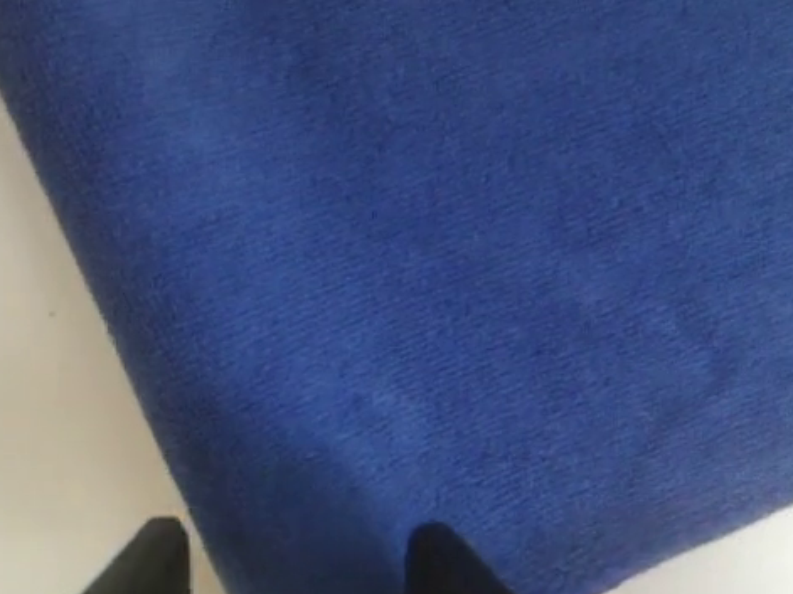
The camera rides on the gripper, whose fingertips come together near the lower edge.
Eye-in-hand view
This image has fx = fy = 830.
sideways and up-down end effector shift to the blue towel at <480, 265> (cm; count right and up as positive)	3, 4
